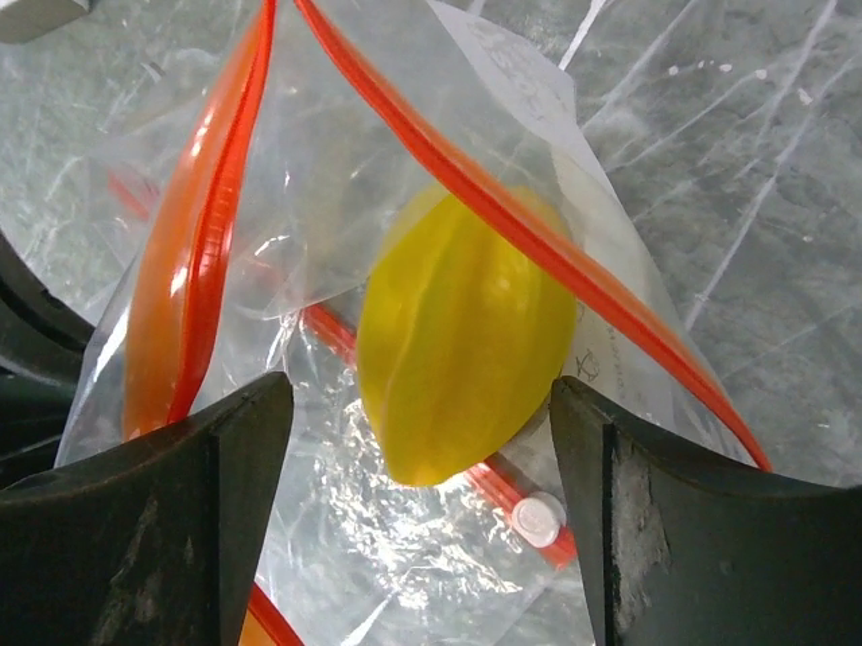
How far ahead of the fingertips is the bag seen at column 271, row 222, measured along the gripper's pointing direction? 100 mm
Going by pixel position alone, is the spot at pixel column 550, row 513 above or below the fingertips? below
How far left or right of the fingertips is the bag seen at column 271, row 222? 73 mm to the left
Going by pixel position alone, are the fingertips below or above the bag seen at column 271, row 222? below
